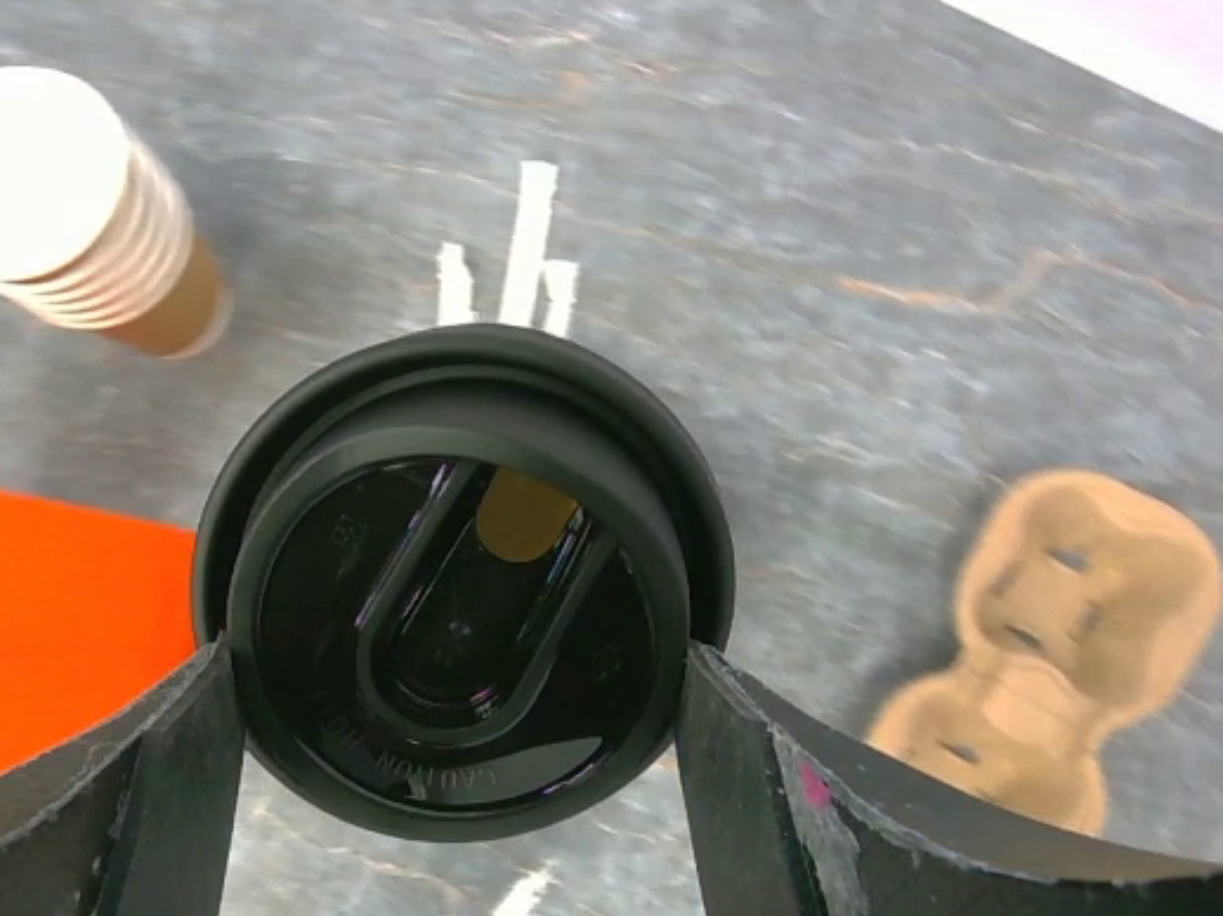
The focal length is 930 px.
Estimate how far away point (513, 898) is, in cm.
46.9
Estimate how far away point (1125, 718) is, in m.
0.410
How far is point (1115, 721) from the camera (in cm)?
41.1
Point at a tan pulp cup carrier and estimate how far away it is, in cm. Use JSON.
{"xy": [1089, 586], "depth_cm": 45.5}
